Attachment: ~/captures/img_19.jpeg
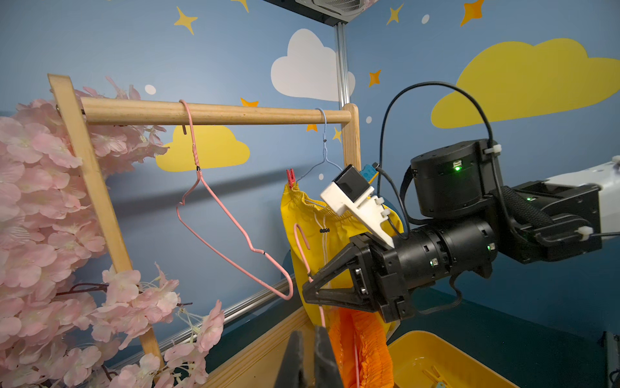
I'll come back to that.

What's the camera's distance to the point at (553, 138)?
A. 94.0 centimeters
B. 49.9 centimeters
B. 49.9 centimeters
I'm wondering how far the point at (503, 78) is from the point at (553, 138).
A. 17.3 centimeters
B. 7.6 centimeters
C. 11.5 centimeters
A. 17.3 centimeters
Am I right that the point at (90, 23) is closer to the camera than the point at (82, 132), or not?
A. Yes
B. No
B. No
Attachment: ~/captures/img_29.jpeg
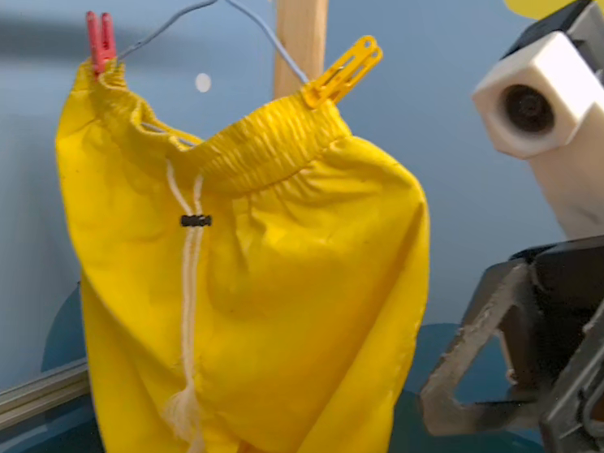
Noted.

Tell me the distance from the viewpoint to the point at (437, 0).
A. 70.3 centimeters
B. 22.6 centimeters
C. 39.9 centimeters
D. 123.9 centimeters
A. 70.3 centimeters
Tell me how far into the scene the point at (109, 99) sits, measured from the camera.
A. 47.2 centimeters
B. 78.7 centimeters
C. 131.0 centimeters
A. 47.2 centimeters
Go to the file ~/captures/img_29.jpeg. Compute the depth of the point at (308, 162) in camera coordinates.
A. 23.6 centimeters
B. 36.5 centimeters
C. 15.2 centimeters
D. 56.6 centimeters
B. 36.5 centimeters
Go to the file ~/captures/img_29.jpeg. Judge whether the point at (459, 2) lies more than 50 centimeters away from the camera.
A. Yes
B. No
A. Yes
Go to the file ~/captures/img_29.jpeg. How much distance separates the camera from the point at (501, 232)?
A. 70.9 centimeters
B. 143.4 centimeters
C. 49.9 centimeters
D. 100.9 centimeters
A. 70.9 centimeters
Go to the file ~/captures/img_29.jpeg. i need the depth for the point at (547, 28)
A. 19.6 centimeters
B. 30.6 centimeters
A. 19.6 centimeters
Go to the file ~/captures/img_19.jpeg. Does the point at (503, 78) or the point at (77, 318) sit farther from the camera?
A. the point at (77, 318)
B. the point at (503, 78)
B. the point at (503, 78)
